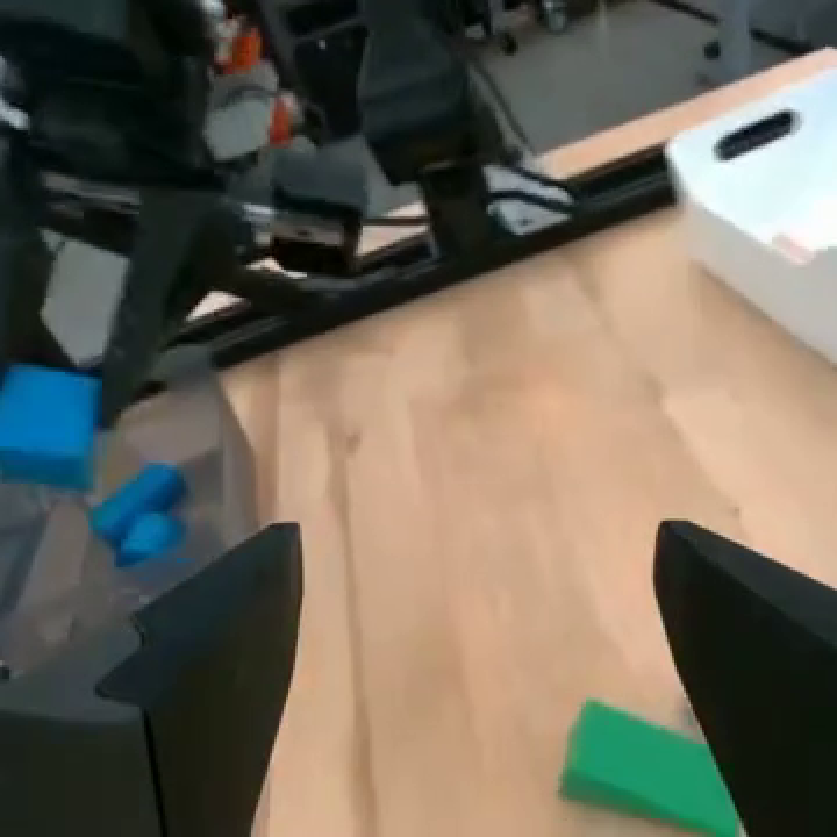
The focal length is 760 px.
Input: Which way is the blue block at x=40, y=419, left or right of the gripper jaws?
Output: left
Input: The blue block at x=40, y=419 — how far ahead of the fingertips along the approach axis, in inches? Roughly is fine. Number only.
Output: 5
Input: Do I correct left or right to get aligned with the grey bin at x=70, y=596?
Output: left
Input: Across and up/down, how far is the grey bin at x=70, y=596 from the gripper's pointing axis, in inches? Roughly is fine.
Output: left: 6 / down: 6
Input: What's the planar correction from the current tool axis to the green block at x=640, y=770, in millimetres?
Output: right: 72 / down: 152
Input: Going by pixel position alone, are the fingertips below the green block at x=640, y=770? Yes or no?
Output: no
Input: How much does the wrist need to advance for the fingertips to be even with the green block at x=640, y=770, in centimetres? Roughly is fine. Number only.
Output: 11
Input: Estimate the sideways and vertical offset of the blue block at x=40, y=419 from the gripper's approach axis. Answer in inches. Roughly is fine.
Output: left: 5 / down: 1
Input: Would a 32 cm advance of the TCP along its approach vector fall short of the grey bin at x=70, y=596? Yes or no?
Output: no
